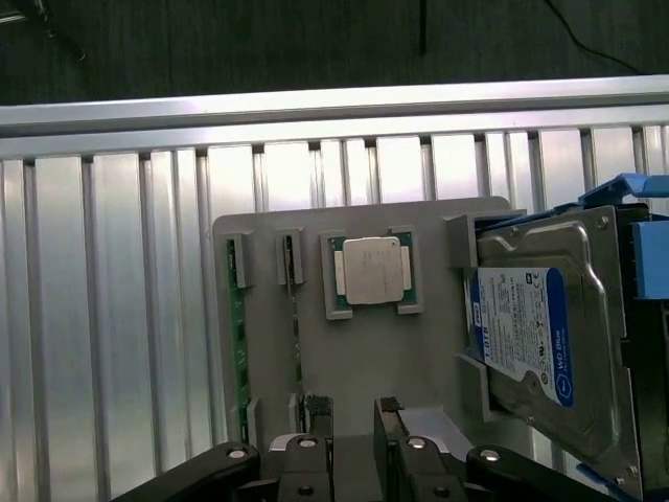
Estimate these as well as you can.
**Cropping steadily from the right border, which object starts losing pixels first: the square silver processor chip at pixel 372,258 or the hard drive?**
The hard drive.

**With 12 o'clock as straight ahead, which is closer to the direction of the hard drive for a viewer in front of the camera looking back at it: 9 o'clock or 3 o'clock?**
9 o'clock.

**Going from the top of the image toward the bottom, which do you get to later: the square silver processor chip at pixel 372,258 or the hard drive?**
The hard drive.

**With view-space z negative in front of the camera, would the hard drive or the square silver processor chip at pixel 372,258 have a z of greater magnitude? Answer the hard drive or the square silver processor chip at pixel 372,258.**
The square silver processor chip.

